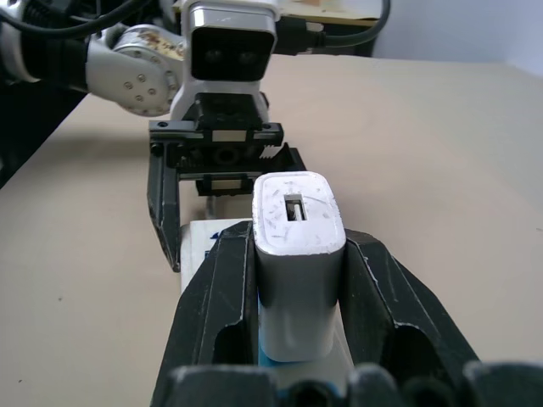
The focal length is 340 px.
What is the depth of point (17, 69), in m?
0.24
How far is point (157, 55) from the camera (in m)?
0.24
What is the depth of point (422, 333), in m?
0.06
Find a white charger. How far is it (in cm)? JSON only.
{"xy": [299, 232], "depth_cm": 8.0}
